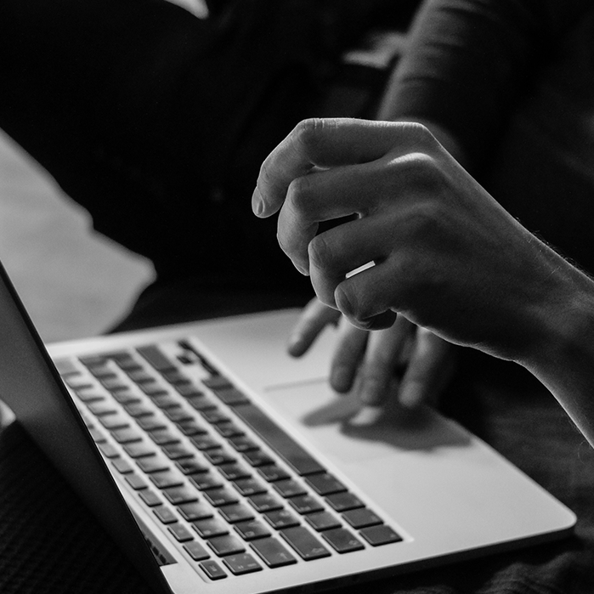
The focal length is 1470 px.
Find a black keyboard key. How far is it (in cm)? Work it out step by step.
Pixel: (278, 440)
Edge pixels: (239, 404), (319, 472)
Span in the image = √((319 − 239)² + (472 − 404)²) = 105 px
Physical span ≈ 6.6 cm
Distance = focal length × physical span ÷ span in the image = 1470 × 6.6 ÷ 105 = 92.4 cm
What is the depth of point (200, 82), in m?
1.195
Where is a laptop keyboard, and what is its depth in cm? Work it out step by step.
Pixel: (214, 466)
Edge pixels: (61, 359), (344, 553)
Span in the image = √((344 − 61)² + (553 − 359)²) = 343 px
Physical span ≈ 20.5 cm
Distance = focal length × physical span ÷ span in the image = 1470 × 20.5 ÷ 343 = 87.9 cm
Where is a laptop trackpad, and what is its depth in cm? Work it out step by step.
Pixel: (359, 425)
Edge pixels: (265, 399), (462, 445)
Span in the image = √((462 − 265)² + (445 − 399)²) = 202 px
Physical span ≈ 13.4 cm
Distance = focal length × physical span ÷ span in the image = 1470 × 13.4 ÷ 202 = 97.5 cm
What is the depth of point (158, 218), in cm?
121.6
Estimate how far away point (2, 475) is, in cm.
86.2
